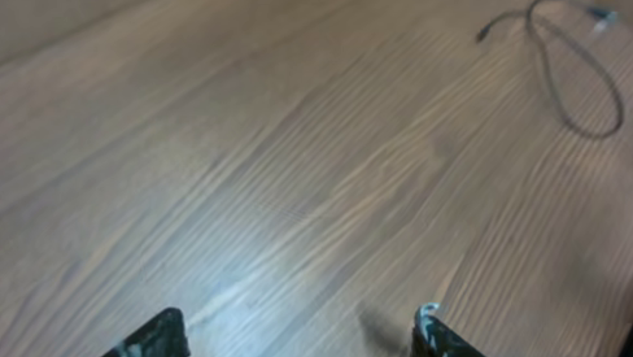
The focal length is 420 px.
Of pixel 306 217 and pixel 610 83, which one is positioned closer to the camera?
pixel 306 217

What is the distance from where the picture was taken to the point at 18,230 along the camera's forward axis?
16.16 inches

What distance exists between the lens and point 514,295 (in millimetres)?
500

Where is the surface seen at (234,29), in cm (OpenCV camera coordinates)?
(-11.6, -21.0, 59.3)

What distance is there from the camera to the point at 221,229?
0.457 metres

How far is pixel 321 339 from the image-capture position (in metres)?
0.428

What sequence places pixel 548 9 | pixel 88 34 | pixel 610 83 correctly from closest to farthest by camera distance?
pixel 88 34, pixel 610 83, pixel 548 9

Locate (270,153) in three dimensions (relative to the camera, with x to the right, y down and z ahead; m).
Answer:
(-0.056, -0.030, 0.514)

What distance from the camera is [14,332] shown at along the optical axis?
0.370m

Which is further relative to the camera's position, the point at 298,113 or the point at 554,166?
the point at 554,166

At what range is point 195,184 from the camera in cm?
47.5

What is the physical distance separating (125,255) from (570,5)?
869 mm

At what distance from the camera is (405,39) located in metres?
0.658

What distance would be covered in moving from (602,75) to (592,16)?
153 millimetres

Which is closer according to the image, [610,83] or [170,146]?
[170,146]

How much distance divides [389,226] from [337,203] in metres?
0.068

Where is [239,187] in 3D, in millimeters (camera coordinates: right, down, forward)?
(-89, 11, 485)

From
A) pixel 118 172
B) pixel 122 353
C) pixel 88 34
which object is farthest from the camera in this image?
pixel 88 34

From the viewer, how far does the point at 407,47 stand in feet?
2.140

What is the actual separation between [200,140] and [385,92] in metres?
0.267

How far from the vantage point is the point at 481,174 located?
571mm

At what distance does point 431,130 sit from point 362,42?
0.565 ft

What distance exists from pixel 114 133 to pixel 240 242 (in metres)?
0.196
